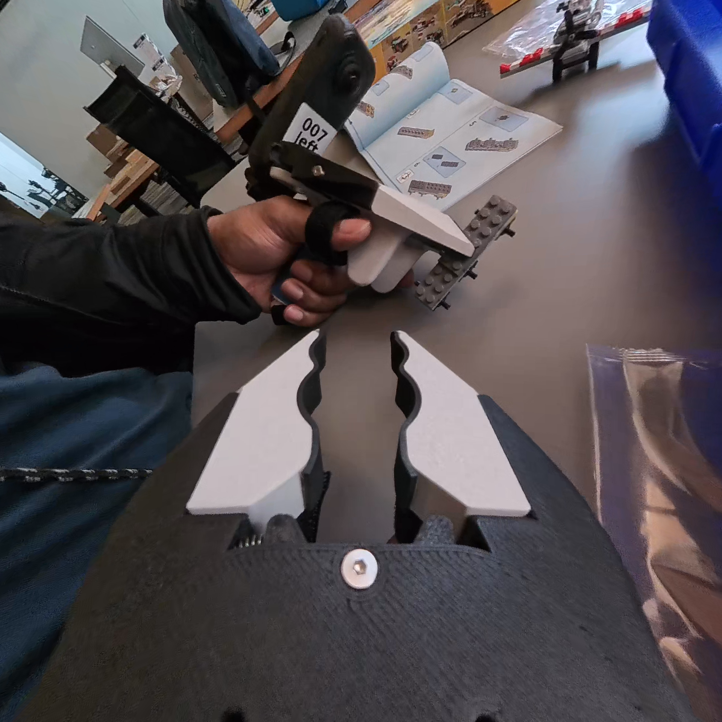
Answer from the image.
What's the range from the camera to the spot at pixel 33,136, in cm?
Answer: Around 450.1 centimetres
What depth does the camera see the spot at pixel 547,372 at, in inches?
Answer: Around 6.3 inches
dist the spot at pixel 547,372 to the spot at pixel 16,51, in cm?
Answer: Around 731.7 centimetres
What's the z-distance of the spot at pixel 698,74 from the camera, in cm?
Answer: Around 14.3 centimetres
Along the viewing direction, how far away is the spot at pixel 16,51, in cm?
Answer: Around 401.7 centimetres
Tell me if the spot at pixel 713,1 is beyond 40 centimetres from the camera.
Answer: No
